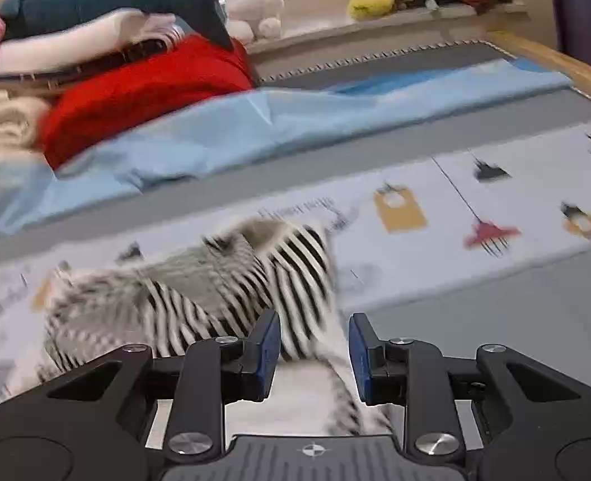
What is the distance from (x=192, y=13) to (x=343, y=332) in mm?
966

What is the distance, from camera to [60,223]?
2.977ft

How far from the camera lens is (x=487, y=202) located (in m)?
0.556

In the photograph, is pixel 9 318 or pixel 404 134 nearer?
pixel 9 318

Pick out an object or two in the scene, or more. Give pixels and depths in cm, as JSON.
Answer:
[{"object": "striped garment", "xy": [219, 291], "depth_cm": 48.6}]

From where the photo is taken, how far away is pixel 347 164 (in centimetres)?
76.1

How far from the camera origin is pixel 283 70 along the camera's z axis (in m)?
1.368

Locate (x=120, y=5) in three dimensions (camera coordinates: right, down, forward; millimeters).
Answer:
(-504, -652, 978)

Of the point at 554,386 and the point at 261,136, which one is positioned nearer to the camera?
the point at 554,386

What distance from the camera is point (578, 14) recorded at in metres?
0.937

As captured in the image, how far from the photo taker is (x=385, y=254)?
529 mm

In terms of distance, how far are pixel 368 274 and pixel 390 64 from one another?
942 mm

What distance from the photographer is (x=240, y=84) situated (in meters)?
0.976

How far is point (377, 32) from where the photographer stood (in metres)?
1.288

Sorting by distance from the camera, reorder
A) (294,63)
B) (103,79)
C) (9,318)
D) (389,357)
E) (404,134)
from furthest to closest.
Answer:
(294,63), (103,79), (404,134), (9,318), (389,357)

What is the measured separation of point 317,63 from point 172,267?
105.3cm

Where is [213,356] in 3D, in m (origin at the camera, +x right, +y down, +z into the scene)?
(-0.018, 0.025, 0.089)

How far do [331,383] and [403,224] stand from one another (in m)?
0.268
